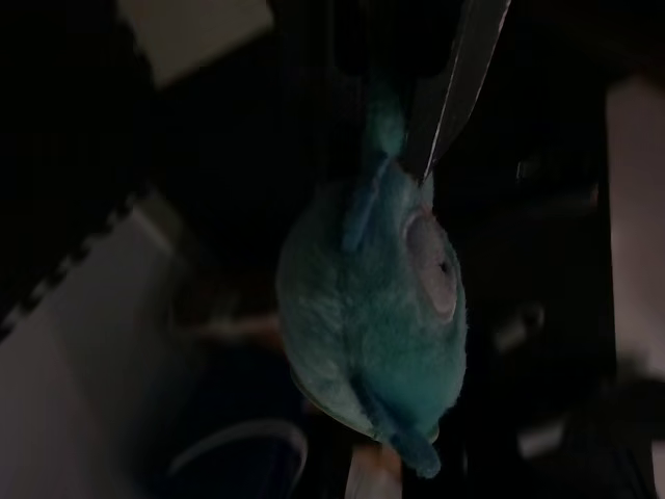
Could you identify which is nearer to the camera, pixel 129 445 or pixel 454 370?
pixel 454 370

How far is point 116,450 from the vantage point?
818mm

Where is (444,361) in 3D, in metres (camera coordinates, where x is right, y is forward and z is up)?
(0.021, 0.077, -0.020)

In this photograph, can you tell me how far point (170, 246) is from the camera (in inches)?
35.96

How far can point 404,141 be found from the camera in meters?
0.07

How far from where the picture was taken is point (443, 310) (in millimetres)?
76

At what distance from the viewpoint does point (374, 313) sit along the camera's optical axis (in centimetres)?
6.8

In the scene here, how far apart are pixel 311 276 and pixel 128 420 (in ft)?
3.04

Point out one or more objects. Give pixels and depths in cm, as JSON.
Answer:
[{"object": "teal plush fob", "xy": [373, 312], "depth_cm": 6.8}]

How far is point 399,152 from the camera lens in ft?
0.23

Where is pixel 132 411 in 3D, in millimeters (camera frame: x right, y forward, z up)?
(-407, 836, -321)

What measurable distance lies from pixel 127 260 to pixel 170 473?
0.45 meters

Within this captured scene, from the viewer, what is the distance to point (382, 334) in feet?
0.23

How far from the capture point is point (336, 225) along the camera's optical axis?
6.9cm

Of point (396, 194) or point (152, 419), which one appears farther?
point (152, 419)

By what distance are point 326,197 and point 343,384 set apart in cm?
3.3

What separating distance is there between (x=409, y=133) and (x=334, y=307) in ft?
0.11
